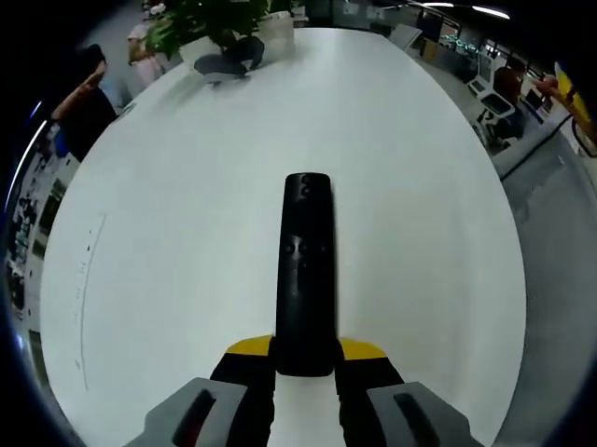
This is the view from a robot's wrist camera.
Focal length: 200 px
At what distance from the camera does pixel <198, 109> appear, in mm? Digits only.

250

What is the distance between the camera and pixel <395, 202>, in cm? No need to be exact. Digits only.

16

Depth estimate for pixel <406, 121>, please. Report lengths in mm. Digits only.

214

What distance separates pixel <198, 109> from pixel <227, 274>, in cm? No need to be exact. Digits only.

30

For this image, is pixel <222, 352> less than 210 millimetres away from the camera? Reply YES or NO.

YES

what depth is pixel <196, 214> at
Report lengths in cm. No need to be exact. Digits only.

17

